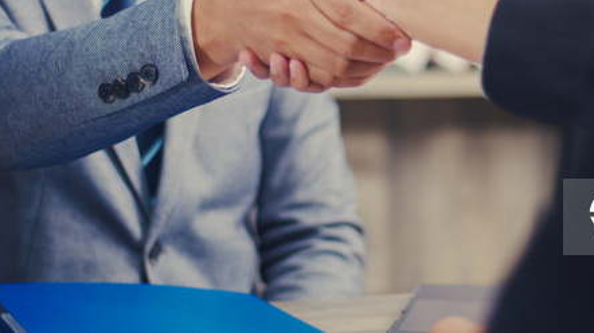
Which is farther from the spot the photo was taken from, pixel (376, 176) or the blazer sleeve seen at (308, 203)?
pixel (376, 176)
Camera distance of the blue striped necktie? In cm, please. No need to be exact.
151 cm
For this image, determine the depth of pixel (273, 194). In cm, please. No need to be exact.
163 cm
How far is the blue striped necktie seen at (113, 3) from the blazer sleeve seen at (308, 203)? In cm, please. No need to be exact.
35 cm
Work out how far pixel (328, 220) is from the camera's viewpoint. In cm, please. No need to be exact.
162 cm
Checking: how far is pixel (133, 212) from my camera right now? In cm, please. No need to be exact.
145 cm
